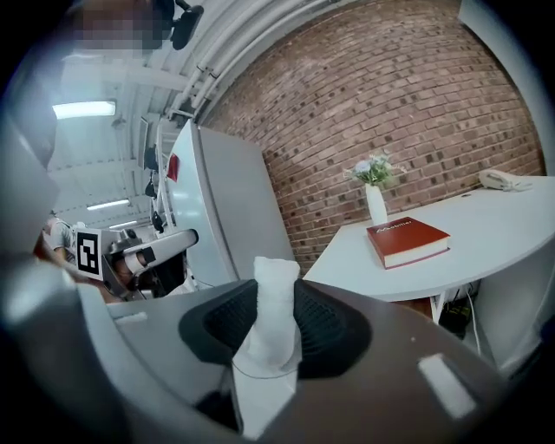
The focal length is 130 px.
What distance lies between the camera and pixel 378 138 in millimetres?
551

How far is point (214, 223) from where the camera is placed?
1.692ft

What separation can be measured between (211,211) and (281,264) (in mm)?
503

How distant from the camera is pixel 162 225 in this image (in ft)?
4.150

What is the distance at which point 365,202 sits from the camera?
678mm

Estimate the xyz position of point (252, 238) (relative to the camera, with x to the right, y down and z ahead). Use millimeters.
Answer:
(-130, 102, 679)

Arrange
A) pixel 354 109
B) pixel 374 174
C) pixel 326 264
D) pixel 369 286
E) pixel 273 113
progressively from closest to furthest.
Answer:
1. pixel 369 286
2. pixel 326 264
3. pixel 374 174
4. pixel 354 109
5. pixel 273 113

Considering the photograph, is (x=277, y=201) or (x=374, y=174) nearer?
(x=374, y=174)

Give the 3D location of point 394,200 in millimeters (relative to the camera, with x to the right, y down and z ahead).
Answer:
(646, -105, 582)

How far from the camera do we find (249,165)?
2.614ft

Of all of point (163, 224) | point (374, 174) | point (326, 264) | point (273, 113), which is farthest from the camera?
point (163, 224)

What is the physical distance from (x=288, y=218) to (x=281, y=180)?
0.980 ft

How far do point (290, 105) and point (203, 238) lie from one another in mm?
1056

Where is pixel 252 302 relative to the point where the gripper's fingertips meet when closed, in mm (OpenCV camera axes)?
(-13, 13, -13)

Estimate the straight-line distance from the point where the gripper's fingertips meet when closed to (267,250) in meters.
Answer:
0.654

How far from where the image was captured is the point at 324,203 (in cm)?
82.3

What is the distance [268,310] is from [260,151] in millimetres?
1049

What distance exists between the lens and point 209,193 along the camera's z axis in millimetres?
530

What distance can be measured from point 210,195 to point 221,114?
1.368m

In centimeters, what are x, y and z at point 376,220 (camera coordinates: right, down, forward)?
(45.1, 0.5, 51.3)

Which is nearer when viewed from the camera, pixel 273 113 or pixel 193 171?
pixel 193 171

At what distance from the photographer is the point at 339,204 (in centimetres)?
76.9

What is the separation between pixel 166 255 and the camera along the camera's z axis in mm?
136

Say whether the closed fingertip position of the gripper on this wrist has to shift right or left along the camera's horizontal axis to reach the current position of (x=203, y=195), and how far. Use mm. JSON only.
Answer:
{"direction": "left", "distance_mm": 302}

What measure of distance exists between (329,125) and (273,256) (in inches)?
35.08

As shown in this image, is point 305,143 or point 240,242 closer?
point 240,242

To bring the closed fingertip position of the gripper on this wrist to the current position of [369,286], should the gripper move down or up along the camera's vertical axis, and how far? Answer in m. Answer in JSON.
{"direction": "down", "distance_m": 0.081}
